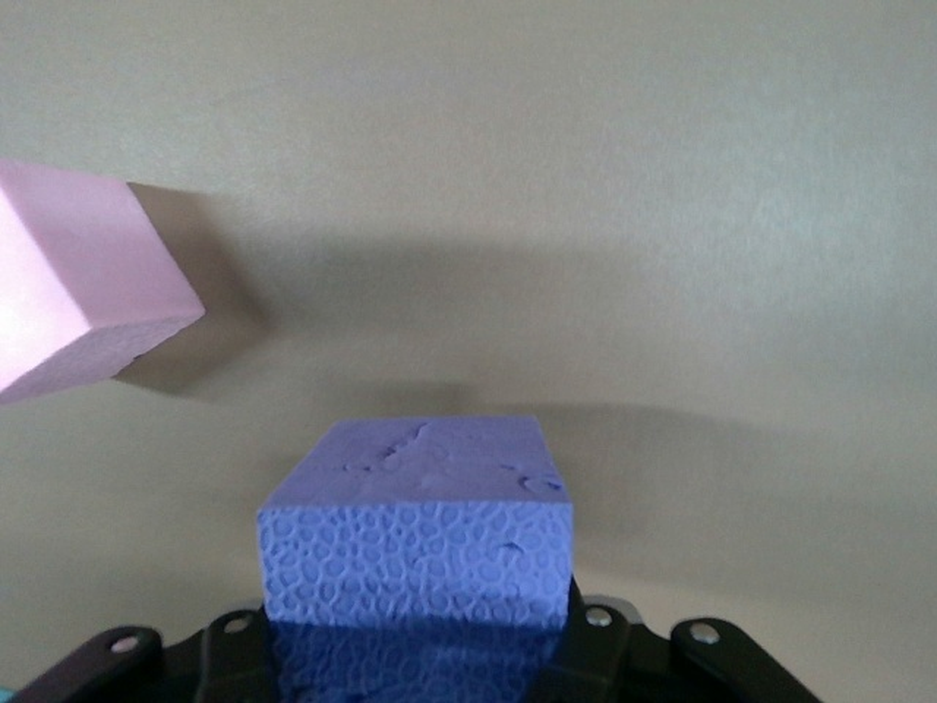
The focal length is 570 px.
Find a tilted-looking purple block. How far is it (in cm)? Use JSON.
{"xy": [412, 519], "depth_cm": 10.6}
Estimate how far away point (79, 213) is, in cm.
19.6
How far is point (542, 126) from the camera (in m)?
0.198
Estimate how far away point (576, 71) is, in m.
0.193
